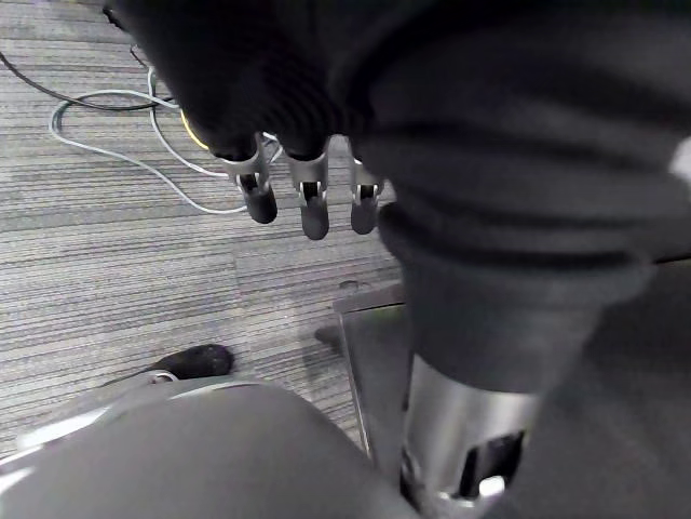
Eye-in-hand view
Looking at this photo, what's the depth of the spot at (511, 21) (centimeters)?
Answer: 4.5 centimeters
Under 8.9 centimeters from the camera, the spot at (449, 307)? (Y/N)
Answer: Y
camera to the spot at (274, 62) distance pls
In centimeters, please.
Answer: 7.0 centimeters
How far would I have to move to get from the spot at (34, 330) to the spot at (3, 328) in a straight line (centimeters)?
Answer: 3.8 centimeters
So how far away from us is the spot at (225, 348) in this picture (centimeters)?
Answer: 57.3 centimeters
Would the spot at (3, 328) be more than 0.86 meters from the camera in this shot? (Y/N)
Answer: N
